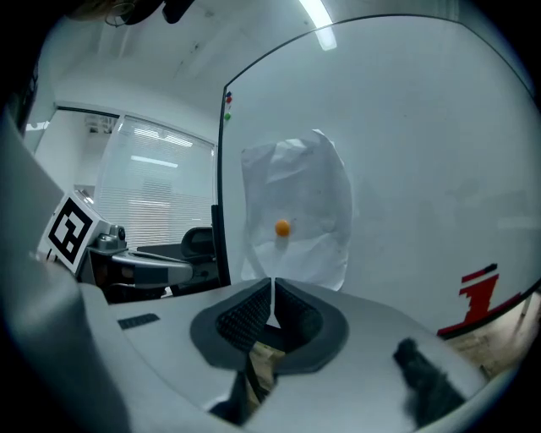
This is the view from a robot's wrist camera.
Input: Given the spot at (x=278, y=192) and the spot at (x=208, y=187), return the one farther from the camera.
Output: spot at (x=208, y=187)
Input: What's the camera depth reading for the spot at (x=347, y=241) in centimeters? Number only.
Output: 17.0
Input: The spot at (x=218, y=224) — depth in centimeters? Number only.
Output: 34.2
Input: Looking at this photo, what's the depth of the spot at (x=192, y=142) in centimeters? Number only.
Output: 140.1
